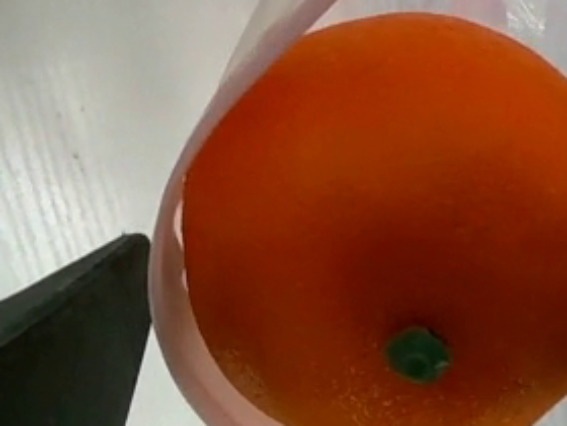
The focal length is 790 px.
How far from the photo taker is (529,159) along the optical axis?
110 millimetres

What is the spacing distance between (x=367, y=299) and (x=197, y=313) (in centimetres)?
2.8

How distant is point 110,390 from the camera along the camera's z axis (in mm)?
132

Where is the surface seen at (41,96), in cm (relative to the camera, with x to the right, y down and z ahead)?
(-8.4, -4.1, 28.8)

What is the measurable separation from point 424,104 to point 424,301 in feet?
0.093

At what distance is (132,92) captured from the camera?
303mm

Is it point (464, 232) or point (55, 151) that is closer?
point (464, 232)

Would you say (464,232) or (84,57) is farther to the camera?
(84,57)

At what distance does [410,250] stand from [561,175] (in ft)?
0.082

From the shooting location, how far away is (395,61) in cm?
11.2

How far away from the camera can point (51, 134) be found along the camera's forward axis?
29.5 cm

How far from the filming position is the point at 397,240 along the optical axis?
11.1 centimetres

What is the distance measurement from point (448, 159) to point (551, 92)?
0.021 m

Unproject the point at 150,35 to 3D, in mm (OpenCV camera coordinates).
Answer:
(-49, -66, 300)

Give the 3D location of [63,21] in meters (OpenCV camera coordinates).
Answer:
(-0.076, -0.067, 0.284)

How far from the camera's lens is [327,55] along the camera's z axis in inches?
4.53

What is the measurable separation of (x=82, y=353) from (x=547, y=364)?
6.8 cm

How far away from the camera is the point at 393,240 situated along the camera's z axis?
0.112 meters

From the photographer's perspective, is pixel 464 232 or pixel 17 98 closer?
pixel 464 232

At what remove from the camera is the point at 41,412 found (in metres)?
0.109
